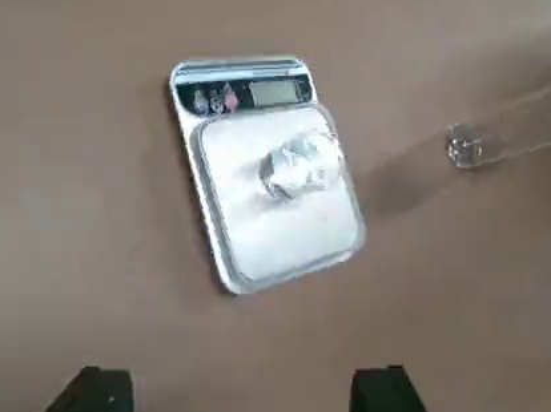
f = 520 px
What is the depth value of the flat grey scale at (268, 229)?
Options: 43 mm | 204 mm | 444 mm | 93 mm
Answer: 444 mm
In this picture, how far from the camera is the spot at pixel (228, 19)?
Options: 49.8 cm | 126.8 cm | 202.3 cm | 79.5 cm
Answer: 49.8 cm
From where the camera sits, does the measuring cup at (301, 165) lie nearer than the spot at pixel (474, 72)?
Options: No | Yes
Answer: Yes
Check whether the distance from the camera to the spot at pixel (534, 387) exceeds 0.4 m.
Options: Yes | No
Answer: Yes
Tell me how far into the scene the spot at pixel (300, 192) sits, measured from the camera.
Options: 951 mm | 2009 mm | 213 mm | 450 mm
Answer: 450 mm
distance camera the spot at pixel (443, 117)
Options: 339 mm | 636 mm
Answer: 636 mm
